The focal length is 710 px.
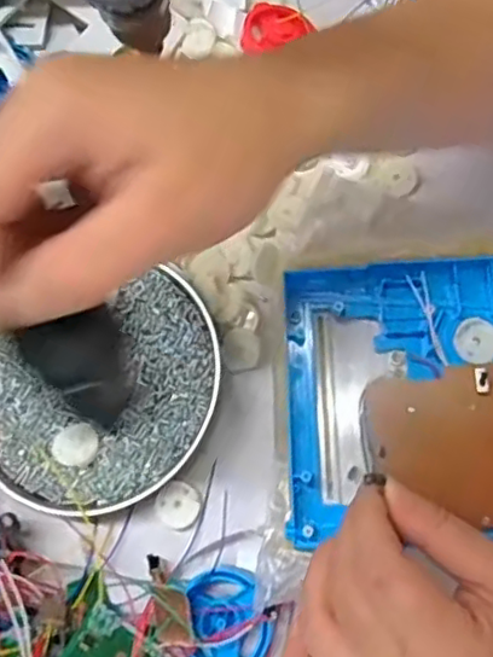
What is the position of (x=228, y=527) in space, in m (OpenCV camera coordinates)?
(-0.008, 0.100, 0.384)

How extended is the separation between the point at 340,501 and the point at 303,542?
2.6 centimetres

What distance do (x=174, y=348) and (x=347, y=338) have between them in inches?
3.78

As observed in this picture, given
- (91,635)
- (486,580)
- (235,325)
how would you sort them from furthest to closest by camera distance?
(235,325), (91,635), (486,580)

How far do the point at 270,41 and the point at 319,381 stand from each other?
211mm

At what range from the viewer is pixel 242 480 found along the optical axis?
39.2cm

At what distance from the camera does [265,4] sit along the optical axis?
43.6 centimetres

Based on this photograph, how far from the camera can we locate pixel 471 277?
1.173 ft

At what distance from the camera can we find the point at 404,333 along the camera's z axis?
1.179 ft

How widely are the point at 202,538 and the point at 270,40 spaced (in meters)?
0.29

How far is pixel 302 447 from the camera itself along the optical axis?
14.16 inches

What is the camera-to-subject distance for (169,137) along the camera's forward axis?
0.664ft

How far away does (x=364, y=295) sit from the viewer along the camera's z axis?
14.24 inches

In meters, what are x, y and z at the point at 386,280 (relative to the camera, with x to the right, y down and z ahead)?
(0.073, -0.025, 0.360)

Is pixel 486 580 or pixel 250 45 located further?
pixel 250 45

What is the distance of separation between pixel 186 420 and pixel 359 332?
0.10 metres

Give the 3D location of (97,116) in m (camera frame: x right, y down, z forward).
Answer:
(-0.043, -0.062, 0.201)

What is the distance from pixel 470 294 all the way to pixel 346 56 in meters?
0.17

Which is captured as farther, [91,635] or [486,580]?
[91,635]

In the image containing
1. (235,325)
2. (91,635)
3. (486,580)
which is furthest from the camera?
(235,325)

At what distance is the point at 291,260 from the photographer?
396mm

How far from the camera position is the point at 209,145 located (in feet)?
0.68
